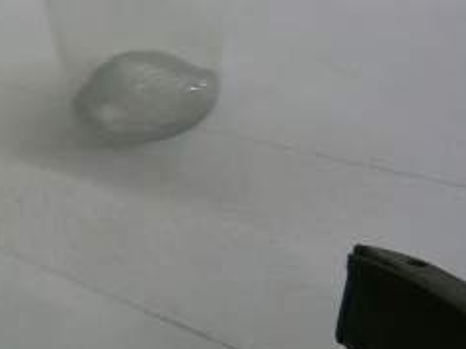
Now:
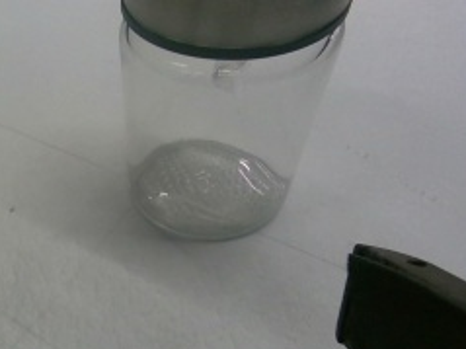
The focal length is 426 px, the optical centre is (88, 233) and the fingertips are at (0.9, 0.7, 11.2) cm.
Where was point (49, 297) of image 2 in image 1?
[3, 211]
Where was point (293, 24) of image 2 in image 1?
out of view
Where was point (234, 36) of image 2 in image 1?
out of view
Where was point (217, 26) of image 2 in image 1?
out of view
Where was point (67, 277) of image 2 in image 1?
[18, 192]
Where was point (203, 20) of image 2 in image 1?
out of view
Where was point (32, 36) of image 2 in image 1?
out of view
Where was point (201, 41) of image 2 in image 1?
out of view
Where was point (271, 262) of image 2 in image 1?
[208, 150]
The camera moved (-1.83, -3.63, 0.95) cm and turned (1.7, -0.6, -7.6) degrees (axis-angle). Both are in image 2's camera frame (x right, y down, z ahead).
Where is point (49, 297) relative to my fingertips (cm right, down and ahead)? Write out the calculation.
Match in image 1: (3, 211)
Lens distortion: small
With the camera's turn undone = (3, 211) rotated by (-1.7, 0.6, 7.6) degrees = (11, 213)
Shift in y = 213 - 297 = -84 px
Pixels from centre = 213 - 233 = -20 px
Depth = (focal length × move down - pixels from centre × move ahead) / shift = (426 × (-3.63) - (-20) × 0.95) / (-84) = (-1546.38 - (-19)) / (-84) = -1527.38 / (-84) = 18.2 cm
Right of the camera = (x - centre x) × depth / focal length = (49 - 88) × 18.2 / 426 = -1.7 cm
Down from the camera = (y - centre y) × depth / focal length = (297 - 233) × 18.2 / 426 = 2.7 cm
Offset = (right, down, depth) - fingertips = (-1.7, 2.7, 18.2) - (0.9, 0.7, 11.2) = (-2.6, 2.0, 7.0) cm
Would closing now pinch that exact spot? no
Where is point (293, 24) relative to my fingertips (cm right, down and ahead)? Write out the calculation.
Match in image 1: out of view, so can't triangulate
Depth by eye ≈ 11.8 cm
Right of the camera = (x - centre x) × depth / focal length = (293 - 88) × 11.8 / 426 = 5.7 cm
Down from the camera = (y - centre y) × depth / focal length = (24 - 233) × 11.8 / 426 = -5.8 cm
Offset = (right, down, depth) - fingertips = (5.7, -5.8, 11.8) - (0.9, 0.7, 11.2) = (4.8, -6.5, 0.6) cm
Would closing now pinch that exact spot? no
